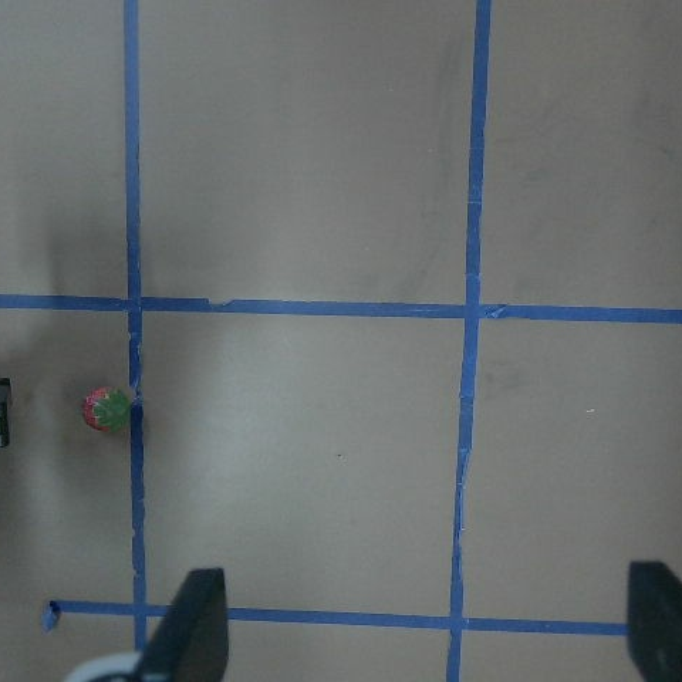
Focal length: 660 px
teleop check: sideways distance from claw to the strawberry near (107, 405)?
20.0 centimeters left
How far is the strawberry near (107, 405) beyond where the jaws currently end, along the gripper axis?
29.5 centimeters
